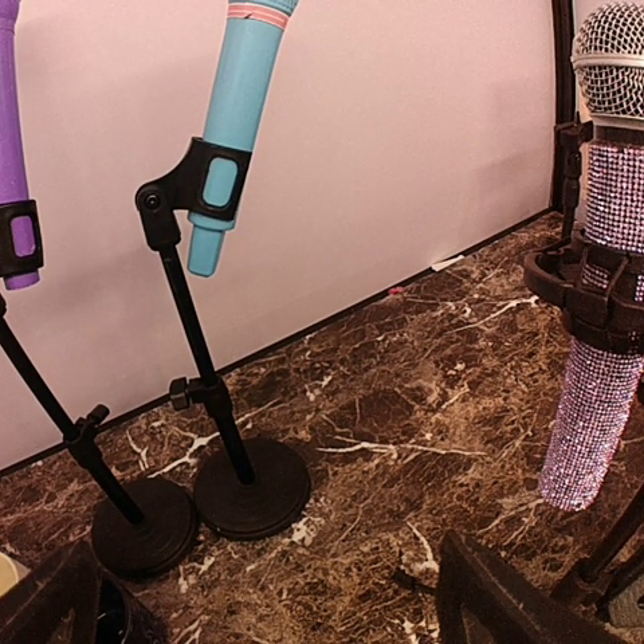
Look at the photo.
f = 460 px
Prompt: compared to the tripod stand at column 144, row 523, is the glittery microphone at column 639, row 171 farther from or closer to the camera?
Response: Closer

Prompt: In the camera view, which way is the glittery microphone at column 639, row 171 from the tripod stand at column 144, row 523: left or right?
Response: Right

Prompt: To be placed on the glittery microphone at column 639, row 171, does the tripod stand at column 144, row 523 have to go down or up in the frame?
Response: Up

